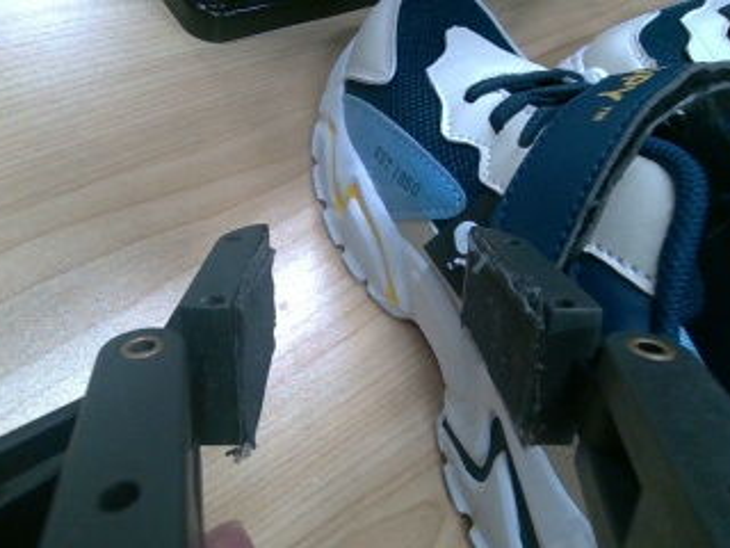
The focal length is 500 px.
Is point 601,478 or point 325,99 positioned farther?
point 325,99

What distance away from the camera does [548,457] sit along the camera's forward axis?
116 mm

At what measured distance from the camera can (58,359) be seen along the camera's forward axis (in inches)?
5.08

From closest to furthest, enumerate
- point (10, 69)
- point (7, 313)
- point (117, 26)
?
point (7, 313)
point (10, 69)
point (117, 26)

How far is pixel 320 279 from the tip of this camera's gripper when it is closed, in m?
0.061

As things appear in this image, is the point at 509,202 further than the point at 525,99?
No

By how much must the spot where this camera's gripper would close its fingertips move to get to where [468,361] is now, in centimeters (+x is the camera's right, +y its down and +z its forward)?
(2.9, 2.8, 2.7)

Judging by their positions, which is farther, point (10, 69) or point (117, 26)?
point (117, 26)

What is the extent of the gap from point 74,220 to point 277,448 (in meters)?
0.093

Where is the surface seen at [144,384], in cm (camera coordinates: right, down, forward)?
(-2.9, 1.5, 6.3)

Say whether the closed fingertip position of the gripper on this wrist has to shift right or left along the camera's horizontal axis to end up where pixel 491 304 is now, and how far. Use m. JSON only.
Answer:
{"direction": "right", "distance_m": 0.025}

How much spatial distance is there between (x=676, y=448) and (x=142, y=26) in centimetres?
21.5

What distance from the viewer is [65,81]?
16.7cm

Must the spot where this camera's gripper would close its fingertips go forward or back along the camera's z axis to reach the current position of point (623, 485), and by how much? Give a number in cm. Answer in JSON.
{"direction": "back", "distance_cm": 3.9}

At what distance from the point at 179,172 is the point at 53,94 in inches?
2.00

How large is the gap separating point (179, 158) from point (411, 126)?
8.2cm

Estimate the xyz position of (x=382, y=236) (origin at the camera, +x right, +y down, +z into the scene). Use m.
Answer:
(0.005, -0.012, 0.154)

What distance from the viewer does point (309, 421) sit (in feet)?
0.476

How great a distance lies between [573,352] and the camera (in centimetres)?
7.8

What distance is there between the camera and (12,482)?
0.194ft

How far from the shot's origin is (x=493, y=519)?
5.34 inches

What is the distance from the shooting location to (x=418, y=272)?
0.147m

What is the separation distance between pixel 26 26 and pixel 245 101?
0.082 meters

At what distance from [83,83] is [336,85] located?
0.090m

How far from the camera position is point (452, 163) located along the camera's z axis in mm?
137

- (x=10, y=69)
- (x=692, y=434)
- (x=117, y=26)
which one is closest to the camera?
(x=692, y=434)

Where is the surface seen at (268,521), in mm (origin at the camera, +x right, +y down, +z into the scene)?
(-26, 66, 130)
